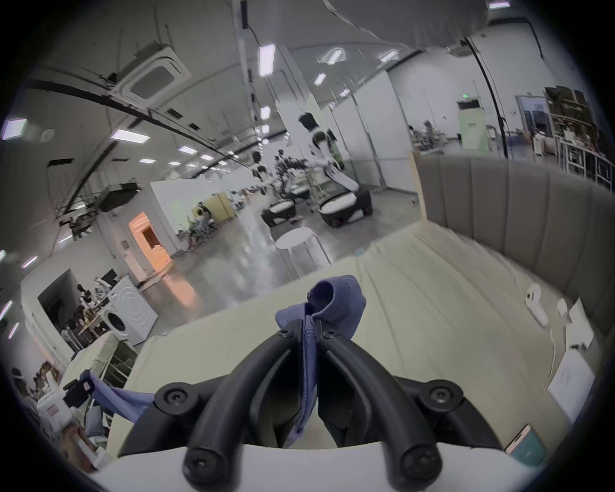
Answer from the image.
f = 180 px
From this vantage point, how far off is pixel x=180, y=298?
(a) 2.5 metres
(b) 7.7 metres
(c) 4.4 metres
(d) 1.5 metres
a

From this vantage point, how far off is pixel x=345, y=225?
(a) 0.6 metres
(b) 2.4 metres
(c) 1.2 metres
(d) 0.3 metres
b

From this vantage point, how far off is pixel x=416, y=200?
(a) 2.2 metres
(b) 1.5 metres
a

